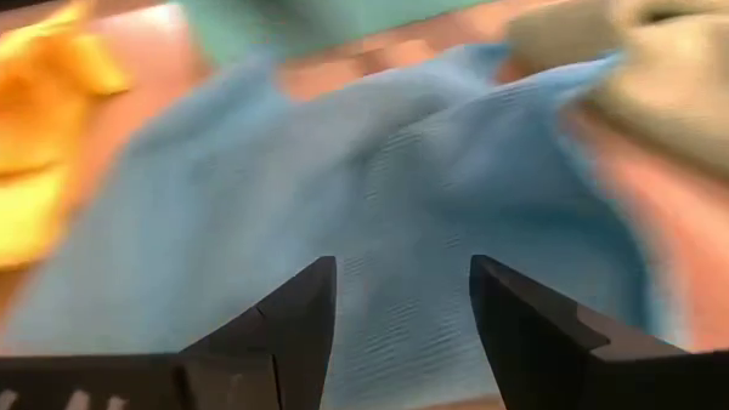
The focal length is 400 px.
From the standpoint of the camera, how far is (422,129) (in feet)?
0.59

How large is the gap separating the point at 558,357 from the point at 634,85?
14.5cm

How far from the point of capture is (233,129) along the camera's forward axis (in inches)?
8.04

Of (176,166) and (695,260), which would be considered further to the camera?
(176,166)

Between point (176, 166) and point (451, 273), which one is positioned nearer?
point (451, 273)

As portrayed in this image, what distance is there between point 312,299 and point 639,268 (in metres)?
0.12

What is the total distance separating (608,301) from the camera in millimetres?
129

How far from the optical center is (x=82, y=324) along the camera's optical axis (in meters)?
0.15

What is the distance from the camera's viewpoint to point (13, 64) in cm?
20.8

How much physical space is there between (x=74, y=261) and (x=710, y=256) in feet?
0.81

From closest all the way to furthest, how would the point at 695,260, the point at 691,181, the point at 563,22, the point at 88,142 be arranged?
the point at 695,260 → the point at 691,181 → the point at 563,22 → the point at 88,142

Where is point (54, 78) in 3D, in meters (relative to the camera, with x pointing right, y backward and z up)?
(-0.178, -0.226, 0.073)

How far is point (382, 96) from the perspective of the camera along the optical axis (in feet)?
0.65

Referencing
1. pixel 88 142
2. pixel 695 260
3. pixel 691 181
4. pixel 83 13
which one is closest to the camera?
pixel 695 260

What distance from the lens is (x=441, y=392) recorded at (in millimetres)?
119

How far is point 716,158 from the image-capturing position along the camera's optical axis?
151 mm

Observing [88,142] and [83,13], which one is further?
[83,13]

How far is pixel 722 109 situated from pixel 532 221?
0.09 m

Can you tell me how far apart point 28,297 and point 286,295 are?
0.14m

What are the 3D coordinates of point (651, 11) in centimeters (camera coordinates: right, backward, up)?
(13.2, -17.7, 8.9)

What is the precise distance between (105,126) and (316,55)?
131mm

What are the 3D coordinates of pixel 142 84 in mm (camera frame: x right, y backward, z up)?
(-142, -253, 77)

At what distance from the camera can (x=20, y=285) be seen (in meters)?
0.16
